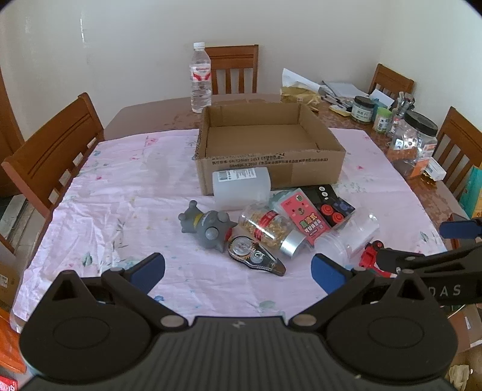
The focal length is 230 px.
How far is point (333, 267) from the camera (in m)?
0.11
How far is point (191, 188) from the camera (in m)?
0.40
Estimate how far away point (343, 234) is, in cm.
27.5
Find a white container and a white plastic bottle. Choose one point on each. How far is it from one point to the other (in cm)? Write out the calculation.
White container: pixel (236, 189), depth ≈ 32.4 cm
White plastic bottle: pixel (201, 88), depth ≈ 59.3 cm
Gap across the image ≈ 33.1 cm
Depth gap = 59.3 - 32.4 = 26.9 cm
Distance = √(gap across the image² + depth gap²) = √(33.1² + 26.9²) = 42.7 cm
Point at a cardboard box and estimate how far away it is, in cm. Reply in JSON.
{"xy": [282, 137], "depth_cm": 50.6}
